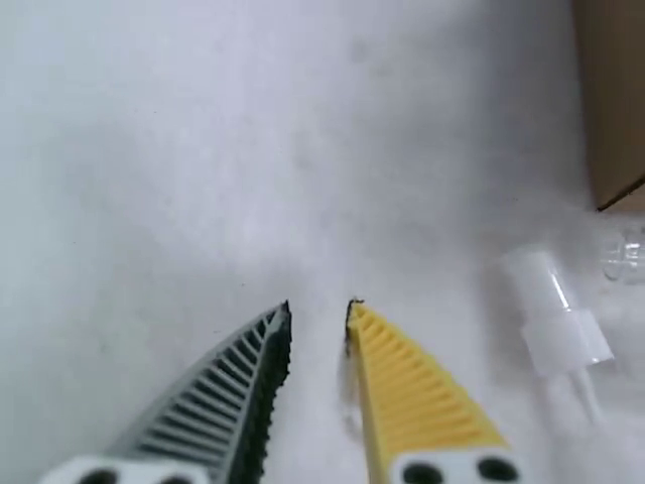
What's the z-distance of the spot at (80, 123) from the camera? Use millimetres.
Approximately 205 mm.
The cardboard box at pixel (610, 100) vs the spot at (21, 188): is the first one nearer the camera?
Yep
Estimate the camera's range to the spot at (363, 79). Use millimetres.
194 mm.
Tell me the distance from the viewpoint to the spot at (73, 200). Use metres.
The spot at (73, 200) sits about 0.19 m away.
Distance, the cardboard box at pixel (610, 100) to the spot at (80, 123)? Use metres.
Roughly 0.21 m in a straight line.
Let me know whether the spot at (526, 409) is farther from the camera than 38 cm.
Nope
